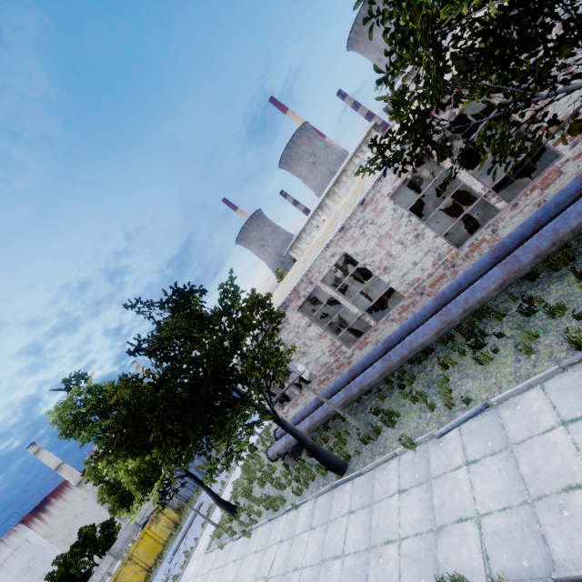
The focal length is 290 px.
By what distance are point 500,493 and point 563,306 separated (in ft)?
13.7

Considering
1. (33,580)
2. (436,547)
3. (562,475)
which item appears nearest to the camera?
(562,475)

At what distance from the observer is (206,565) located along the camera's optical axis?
15.0m

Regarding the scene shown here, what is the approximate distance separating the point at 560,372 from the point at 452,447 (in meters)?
2.75

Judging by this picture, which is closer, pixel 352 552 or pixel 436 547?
pixel 436 547

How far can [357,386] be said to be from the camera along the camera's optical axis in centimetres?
1026

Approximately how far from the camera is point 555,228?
21.4 feet

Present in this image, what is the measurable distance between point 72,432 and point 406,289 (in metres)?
17.7

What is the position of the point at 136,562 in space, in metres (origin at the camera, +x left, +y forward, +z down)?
(12.70, 23.97, 22.36)

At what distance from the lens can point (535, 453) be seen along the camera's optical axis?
16.9 ft

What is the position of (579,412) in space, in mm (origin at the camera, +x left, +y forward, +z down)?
(-4918, 4957, 2068)

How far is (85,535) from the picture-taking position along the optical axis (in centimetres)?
3198

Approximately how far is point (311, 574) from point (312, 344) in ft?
26.7

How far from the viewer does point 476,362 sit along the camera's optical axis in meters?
7.50

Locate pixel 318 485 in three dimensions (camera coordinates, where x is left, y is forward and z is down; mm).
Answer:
(-1015, 10648, 7105)

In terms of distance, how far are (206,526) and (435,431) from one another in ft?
64.0

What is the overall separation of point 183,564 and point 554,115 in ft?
85.5

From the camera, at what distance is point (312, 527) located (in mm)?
9328

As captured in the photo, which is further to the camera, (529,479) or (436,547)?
(436,547)

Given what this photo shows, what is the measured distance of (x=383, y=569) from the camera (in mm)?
6230

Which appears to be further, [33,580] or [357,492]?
[33,580]

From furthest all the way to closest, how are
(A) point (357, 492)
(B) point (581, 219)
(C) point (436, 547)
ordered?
(A) point (357, 492) > (B) point (581, 219) > (C) point (436, 547)

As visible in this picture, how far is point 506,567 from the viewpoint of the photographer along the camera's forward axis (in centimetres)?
446
